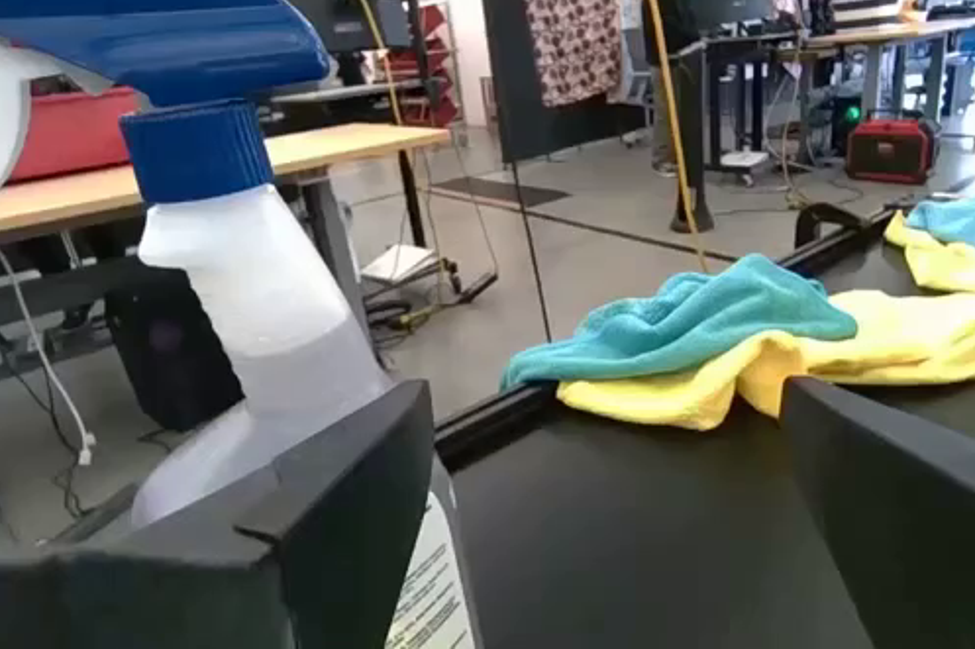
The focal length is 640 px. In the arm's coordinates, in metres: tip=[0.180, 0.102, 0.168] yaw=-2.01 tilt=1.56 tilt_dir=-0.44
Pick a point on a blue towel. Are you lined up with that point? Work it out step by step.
Blue towel: pixel (644, 336)
Going straight down, the gripper lands: below the picture
Offset right in the picture ≈ 0.050 m
Offset up in the picture ≈ 0.322 m
Picture right, in the arm's axes = (cos(yaw), sin(yaw)) = (cos(-2.01), sin(-2.01)) = (-0.425, -0.905)
Picture up, in the arm's axes = (-sin(yaw), cos(yaw)) = (0.905, -0.425)
Move = offset right × picture right + offset up × picture up = 0.050 × (-0.425, -0.905) + 0.322 × (0.905, -0.425) = (0.270, -0.182) m
Target = tip + move = (0.180, 0.102) + (0.270, -0.182) = (0.450, -0.080) m
Length of the move = √(0.270² + (-0.182)²) = 0.326 m
Lined up (within 0.02 m)? 0.326 ≥ 0.02, so no
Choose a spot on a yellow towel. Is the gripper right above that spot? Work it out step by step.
Yellow towel: pixel (926, 342)
Going straight down, the gripper lands: below the picture
Offset right in the picture ≈ 0.245 m
Offset up in the picture ≈ 0.307 m
Picture right, in the arm's axes = (cos(yaw), sin(yaw)) = (cos(-2.01), sin(-2.01)) = (-0.425, -0.905)
Picture up, in the arm's axes = (-sin(yaw), cos(yaw)) = (0.905, -0.425)
Move = offset right × picture right + offset up × picture up = 0.245 × (-0.425, -0.905) + 0.307 × (0.905, -0.425) = (0.174, -0.352) m
Target = tip + move = (0.180, 0.102) + (0.174, -0.352) = (0.354, -0.250) m
Length of the move = √(0.174² + (-0.352)²) = 0.393 m
Lined up (within 0.02 m)? 0.393 ≥ 0.02, so no
